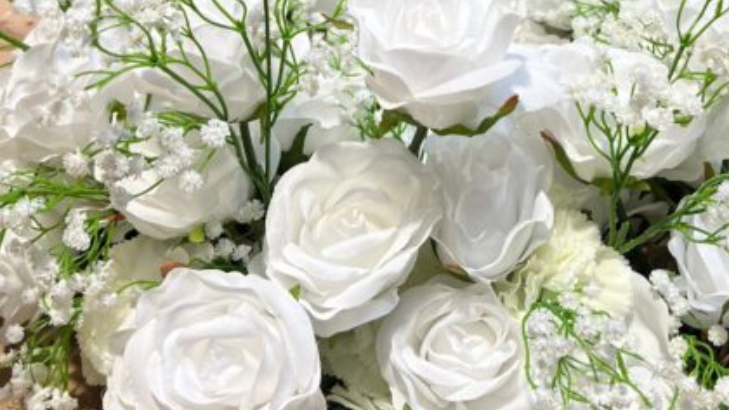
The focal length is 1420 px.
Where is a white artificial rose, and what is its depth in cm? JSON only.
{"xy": [217, 369], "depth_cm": 62.7}
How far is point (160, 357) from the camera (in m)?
0.624
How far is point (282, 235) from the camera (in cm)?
66.1
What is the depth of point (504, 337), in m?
0.667
